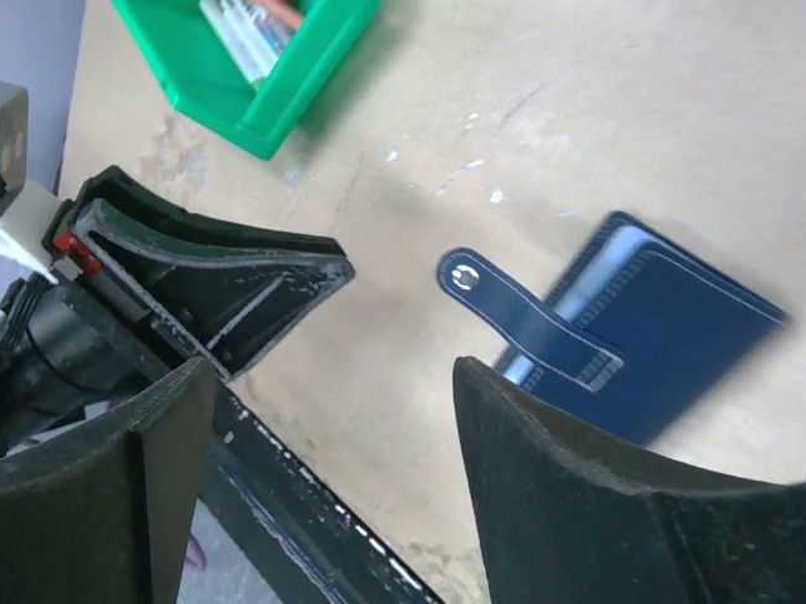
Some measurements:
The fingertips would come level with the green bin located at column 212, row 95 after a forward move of 242 mm.
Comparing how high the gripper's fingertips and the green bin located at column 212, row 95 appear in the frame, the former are lower.
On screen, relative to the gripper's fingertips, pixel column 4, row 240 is higher.
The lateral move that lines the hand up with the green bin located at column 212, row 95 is 79 mm left.
